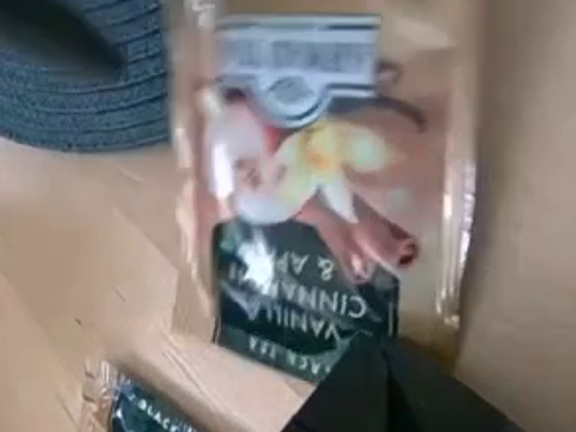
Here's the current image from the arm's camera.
I'm wondering how far the surface at (79, 245) is from the surface at (454, 326). (Unit: centimetres) Answer: 10.7
What's the distance to the surface at (421, 285) from the camera position? (Unit: centimetres) Answer: 10.3
Is the surface at (304, 243) farther from the camera than the surface at (135, 101), or is it the other way around? Answer: surface at (135, 101)
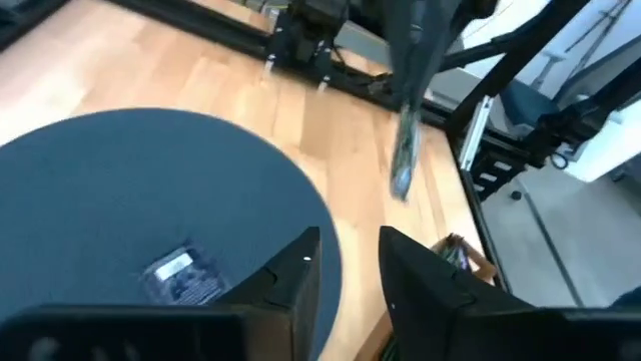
I'm wondering how far the surface at (596, 187) is from the surface at (535, 137). (Unit: centimetres) Answer: 323.7
What's the distance to the surface at (152, 326) from the camera position? (Unit: centimetres) Answer: 3.5
Is the surface at (572, 282) farther from the camera than the surface at (596, 187), or is it the other way around? Answer: surface at (596, 187)
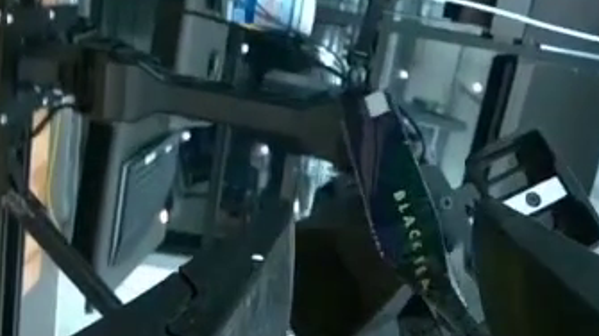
I'm wondering how far the surface at (328, 242) is from the surface at (93, 208). (Unit: centimetres) Answer: 84.3
What's the distance to the surface at (211, 161) from the camera position? (Unit: centimetres) Answer: 449.9
Is the surface at (136, 108) farther from the camera than the surface at (93, 208), or is it the other way around? Answer: surface at (93, 208)
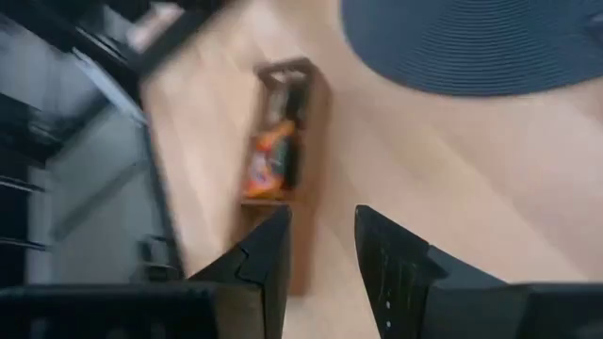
I'm wondering how far the surface at (339, 56) is from the surface at (378, 47). (Unit: centimetres) Answer: 5.0
What's the distance to the surface at (148, 118) from the camera position? (Unit: centimetres) Answer: 54.5
Is the surface at (284, 248) farther from the camera than the surface at (171, 105), or is it the other way around? Answer: surface at (171, 105)
